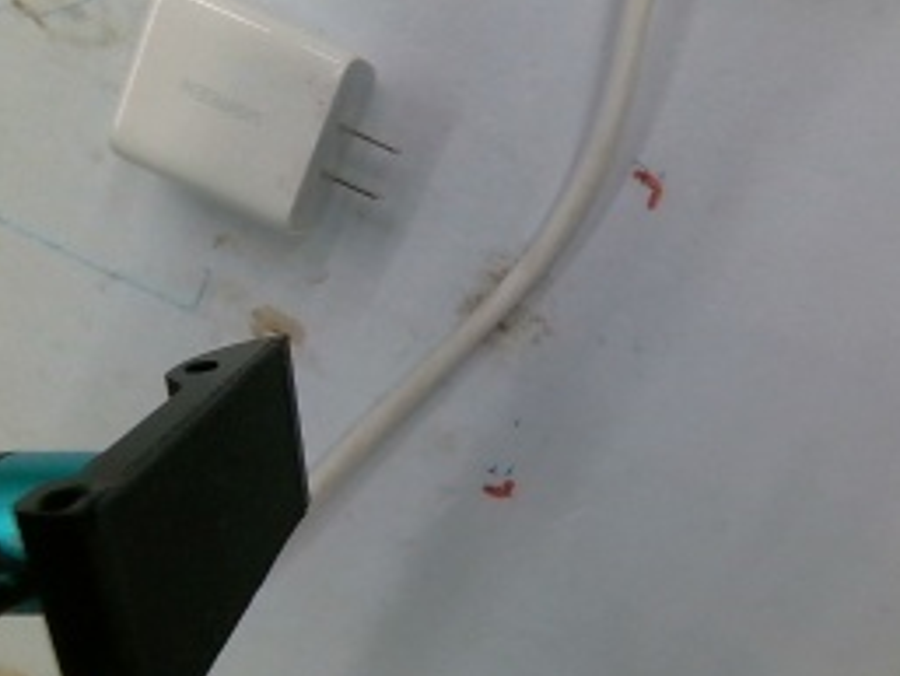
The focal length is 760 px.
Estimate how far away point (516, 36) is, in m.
0.203
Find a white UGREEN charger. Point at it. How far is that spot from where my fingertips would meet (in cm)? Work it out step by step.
Where the fingertips would meet: at (632, 411), depth: about 11.4 cm
White UGREEN charger: at (243, 92), depth: about 18.0 cm
Ahead = object depth - fingertip depth = 18.0 - 11.4 = 6.6 cm
Right of the fingertips: about -8.7 cm
Down from the fingertips: about -7.1 cm
Straight-line distance = sqrt(ahead^2 + right^2 + down^2) = sqrt(6.6^2 + (-8.7)^2 + (-7.1)^2) = 13.0 cm
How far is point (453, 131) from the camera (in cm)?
20.8
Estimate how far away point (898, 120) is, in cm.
20.5
